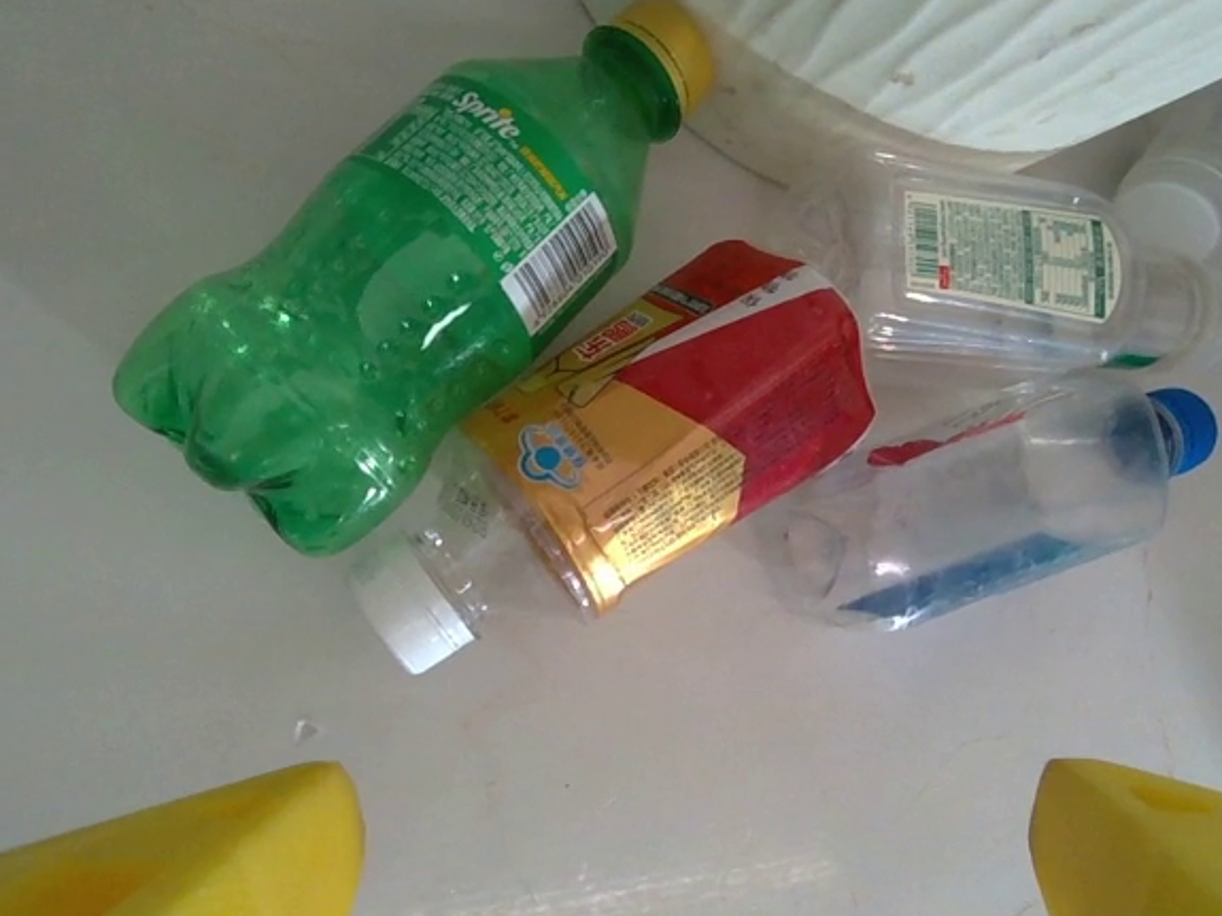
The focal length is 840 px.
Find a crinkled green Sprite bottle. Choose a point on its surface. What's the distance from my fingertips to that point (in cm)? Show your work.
Where the fingertips would meet: pixel (695, 804), depth ≈ 9.4 cm
Crinkled green Sprite bottle: pixel (351, 302), depth ≈ 16.6 cm
Forward = object depth - fingertip depth = 16.6 - 9.4 = 7.2 cm
Right of the fingertips ≈ -6.7 cm
Down from the fingertips ≈ -7.3 cm
Straight-line distance = √(forward² + right² + down²) = √(7.2² + (-6.7)² + (-7.3)²) = 12.2 cm
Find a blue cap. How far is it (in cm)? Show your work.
Location: (1189, 430)
Edge pixels: (1177, 390), (1198, 464)
Apparent size = √((1198 - 1177)² + (464 - 390)²) = 77 px
Physical size ≈ 2.6 cm
Depth = focal length × physical size / apparent size = 840 × 2.6 / 77 = 28.4 cm
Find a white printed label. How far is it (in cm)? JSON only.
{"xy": [999, 262], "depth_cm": 22.5}
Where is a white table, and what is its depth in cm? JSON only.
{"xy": [171, 113], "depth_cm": 20.6}
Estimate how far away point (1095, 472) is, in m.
0.25
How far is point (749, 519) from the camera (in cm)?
25.9
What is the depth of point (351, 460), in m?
0.17
